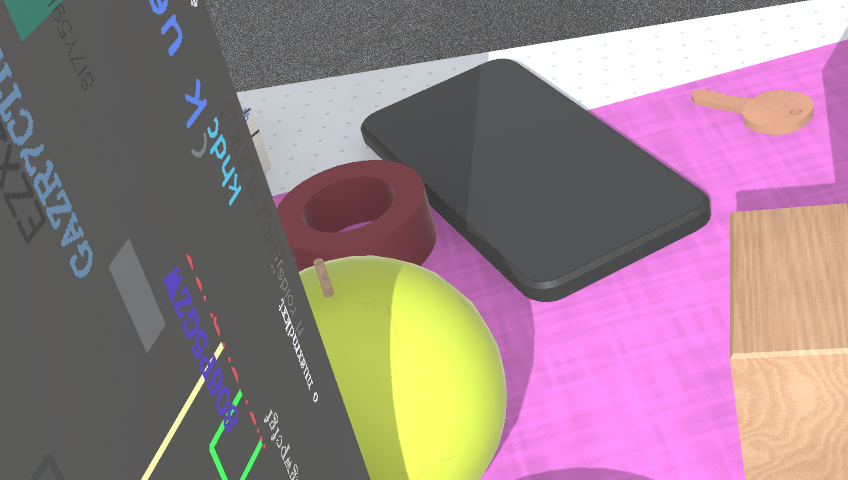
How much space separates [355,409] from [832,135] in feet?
0.73

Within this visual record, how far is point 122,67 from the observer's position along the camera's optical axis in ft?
0.67

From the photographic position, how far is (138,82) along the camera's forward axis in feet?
0.69

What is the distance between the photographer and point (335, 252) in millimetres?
443

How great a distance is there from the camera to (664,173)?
17.93 inches

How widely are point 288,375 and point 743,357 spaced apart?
11.7 cm

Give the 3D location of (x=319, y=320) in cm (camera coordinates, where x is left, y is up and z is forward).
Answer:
(2.5, -1.9, 33.3)

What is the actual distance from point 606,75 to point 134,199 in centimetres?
35.3

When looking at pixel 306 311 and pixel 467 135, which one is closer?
pixel 306 311

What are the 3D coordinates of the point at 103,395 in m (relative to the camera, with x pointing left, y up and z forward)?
(0.046, -0.022, 0.200)

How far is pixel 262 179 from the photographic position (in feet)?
0.81

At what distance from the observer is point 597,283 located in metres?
0.43

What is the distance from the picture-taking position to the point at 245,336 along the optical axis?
0.789 feet

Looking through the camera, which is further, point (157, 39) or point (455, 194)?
point (455, 194)

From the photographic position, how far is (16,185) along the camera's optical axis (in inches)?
7.15

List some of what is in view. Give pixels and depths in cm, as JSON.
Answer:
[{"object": "phone", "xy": [535, 178], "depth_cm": 47.0}]

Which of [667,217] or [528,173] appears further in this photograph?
[528,173]

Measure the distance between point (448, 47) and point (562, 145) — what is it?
1.62m
